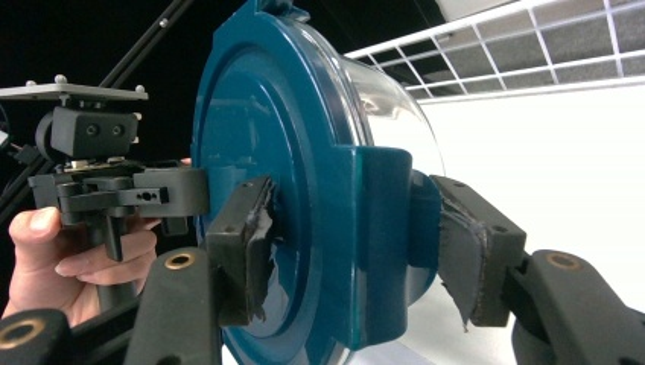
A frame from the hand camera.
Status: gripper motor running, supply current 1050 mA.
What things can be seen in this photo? Lidded container, gripper jaws, hand, black mechanical device, white wire grid
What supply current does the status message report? The reported supply current is 1050 mA.
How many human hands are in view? There is one hand in view.
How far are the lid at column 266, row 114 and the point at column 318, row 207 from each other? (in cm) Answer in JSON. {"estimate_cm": 4.2}
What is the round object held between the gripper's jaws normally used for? Storing food
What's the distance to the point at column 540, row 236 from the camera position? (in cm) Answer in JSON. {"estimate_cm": 31.2}
